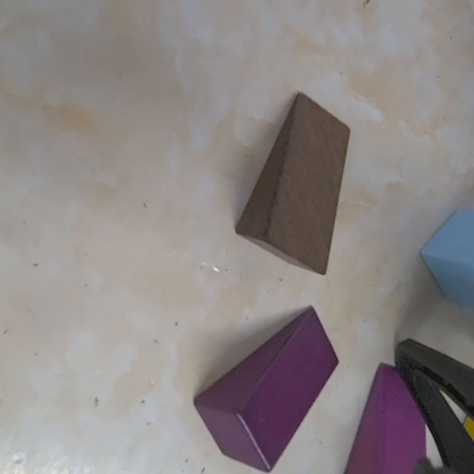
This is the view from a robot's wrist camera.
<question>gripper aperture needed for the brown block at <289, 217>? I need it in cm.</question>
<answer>3cm</answer>
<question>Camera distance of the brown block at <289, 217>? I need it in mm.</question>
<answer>170mm</answer>
